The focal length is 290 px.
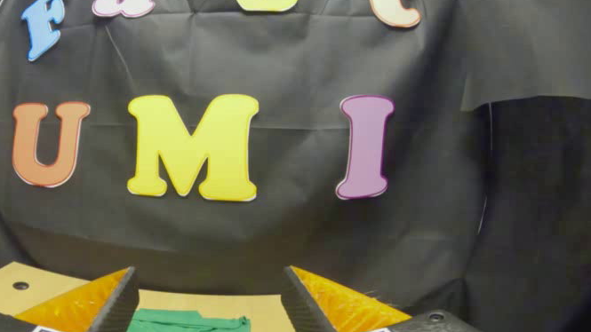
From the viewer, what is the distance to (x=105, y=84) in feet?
2.29

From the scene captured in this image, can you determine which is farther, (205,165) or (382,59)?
(382,59)

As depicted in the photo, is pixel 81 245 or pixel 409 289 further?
pixel 409 289

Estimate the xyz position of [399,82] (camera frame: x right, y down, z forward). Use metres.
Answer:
(0.320, -0.269, 0.793)

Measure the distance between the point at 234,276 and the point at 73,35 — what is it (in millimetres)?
1022

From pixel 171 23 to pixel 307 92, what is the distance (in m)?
0.47

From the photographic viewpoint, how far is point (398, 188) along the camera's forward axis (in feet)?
2.58

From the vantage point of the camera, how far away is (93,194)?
2.141 feet

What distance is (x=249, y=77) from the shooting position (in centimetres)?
74.9

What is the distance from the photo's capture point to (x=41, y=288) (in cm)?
51.3

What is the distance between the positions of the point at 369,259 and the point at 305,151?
39.7 cm

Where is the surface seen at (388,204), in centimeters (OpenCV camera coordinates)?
(26.7, 11.6, 78.4)

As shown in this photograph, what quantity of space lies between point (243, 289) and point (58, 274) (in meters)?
0.59

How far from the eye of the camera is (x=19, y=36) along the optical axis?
0.63m

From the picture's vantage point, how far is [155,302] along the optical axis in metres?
0.64

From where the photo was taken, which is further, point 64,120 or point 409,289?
point 409,289

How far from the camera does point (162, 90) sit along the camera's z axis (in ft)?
2.33

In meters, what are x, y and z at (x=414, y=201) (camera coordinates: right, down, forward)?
(0.354, 0.111, 0.798)

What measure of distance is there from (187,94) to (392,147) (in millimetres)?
576

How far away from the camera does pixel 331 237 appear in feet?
2.51

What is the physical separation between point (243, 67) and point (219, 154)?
0.29m
